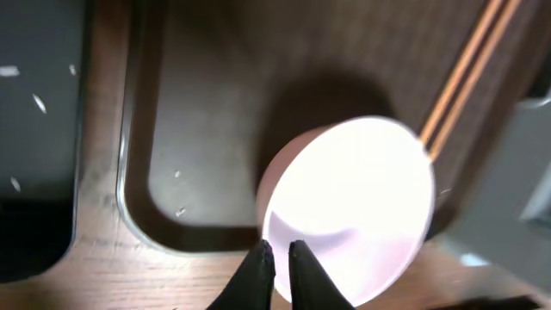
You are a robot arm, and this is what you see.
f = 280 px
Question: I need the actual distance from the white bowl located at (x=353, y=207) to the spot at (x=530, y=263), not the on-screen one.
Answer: 0.159 metres

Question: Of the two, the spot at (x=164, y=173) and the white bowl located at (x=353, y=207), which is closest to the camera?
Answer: The spot at (x=164, y=173)

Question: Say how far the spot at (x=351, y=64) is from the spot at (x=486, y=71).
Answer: 0.135 metres

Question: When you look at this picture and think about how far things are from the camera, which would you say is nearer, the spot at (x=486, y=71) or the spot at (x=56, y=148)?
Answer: The spot at (x=56, y=148)

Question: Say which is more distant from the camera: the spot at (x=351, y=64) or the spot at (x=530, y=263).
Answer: The spot at (x=530, y=263)

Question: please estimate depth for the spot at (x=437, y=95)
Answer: 0.224 metres

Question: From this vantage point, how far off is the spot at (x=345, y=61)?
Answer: 0.184 metres

